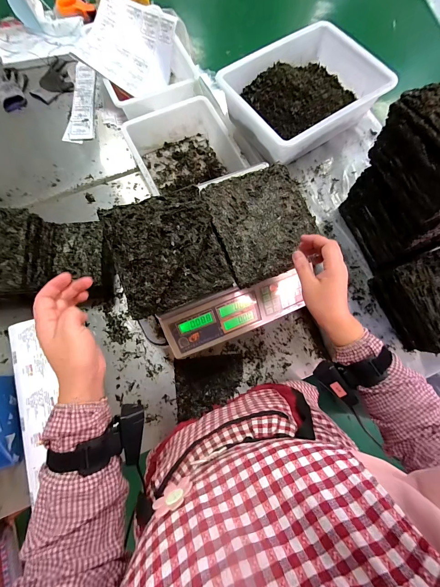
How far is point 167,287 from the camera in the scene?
0.446 metres

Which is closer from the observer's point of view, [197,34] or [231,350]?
[231,350]

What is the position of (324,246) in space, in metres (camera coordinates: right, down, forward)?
(0.154, -0.068, 0.391)

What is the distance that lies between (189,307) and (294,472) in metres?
0.310

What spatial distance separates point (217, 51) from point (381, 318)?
2.255 meters

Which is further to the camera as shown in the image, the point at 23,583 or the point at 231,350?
the point at 231,350

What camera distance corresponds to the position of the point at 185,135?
2.872ft

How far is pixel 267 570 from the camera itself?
186 millimetres

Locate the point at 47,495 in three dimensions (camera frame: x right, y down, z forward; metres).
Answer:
(-0.184, 0.214, 0.284)

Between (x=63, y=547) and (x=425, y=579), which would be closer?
(x=425, y=579)

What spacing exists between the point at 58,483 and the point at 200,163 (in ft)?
2.795

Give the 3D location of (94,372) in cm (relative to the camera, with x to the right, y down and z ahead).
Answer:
(-15.1, 9.5, 32.1)

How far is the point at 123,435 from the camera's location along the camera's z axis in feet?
1.113

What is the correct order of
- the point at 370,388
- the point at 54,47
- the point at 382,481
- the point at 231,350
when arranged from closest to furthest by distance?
the point at 382,481 < the point at 370,388 < the point at 231,350 < the point at 54,47

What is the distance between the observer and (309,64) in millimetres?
752

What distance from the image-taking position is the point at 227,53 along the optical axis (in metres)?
1.876

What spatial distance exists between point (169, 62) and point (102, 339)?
941 millimetres

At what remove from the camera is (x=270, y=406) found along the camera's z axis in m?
0.439

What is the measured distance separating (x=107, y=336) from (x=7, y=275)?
263mm

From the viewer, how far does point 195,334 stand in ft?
1.755

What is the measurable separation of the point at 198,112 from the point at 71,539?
986 mm

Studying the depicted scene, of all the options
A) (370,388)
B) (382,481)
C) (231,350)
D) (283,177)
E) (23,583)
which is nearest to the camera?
(382,481)

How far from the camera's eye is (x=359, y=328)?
389 millimetres
